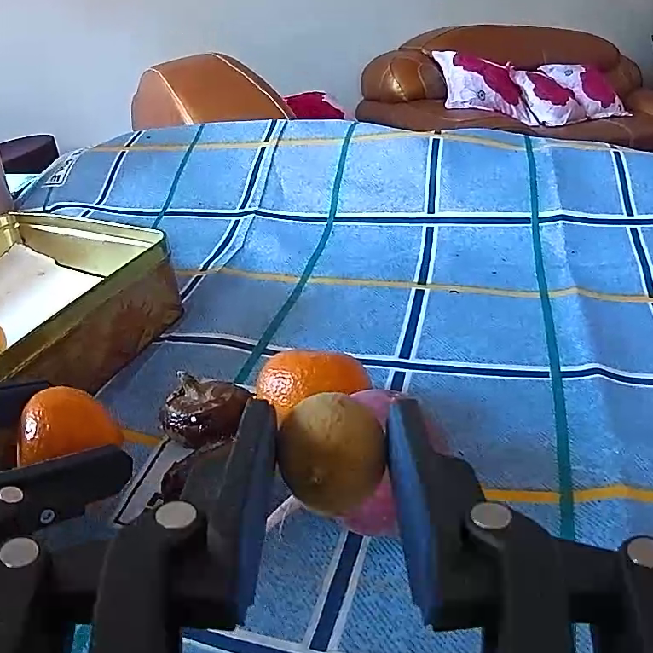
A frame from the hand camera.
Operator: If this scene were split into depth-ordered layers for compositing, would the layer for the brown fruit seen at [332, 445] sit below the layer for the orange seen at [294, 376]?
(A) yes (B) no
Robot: B
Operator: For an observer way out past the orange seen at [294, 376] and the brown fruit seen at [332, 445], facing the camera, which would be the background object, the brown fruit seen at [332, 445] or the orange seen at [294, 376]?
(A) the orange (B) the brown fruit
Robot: B
